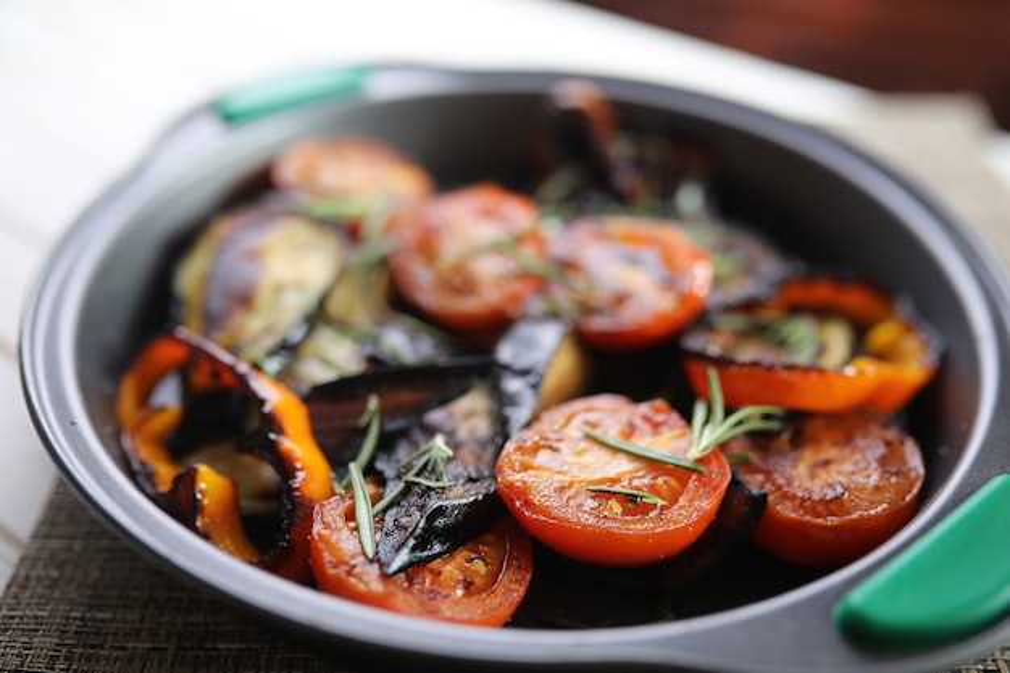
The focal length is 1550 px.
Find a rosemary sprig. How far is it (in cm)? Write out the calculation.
Position in the image: (702, 430)
Opposite edges: (589, 438), (784, 410)
Apparent span = √((784 - 589)² + (438 - 410)²) = 197 px
Actual span ≈ 5.1 cm
Distance = focal length · actual span / apparent span = 1550 · 5.1 / 197 = 40.1 cm
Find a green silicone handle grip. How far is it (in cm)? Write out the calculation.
Position in the image: (291, 92)
Opposite edges: (217, 108), (368, 73)
Apparent span = √((368 - 217)² + (108 - 73)²) = 155 px
Actual span ≈ 5.1 cm
Distance = focal length · actual span / apparent span = 1550 · 5.1 / 155 = 51.0 cm
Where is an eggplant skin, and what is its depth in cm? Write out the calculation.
Position in the image: (454, 501)
Opposite edges: (397, 572), (489, 386)
Apparent span = √((489 - 397)² + (572 - 386)²) = 208 px
Actual span ≈ 5.1 cm
Distance = focal length · actual span / apparent span = 1550 · 5.1 / 208 = 38.0 cm
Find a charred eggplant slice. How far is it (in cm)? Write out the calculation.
Position in the image: (392, 399)
Opposite edges: (312, 426), (492, 362)
Apparent span = √((492 - 312)² + (426 - 362)²) = 191 px
Actual span ≈ 5.1 cm
Distance = focal length · actual span / apparent span = 1550 · 5.1 / 191 = 41.4 cm
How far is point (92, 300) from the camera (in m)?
0.428
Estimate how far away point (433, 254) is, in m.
0.457
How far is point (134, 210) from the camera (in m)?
0.451
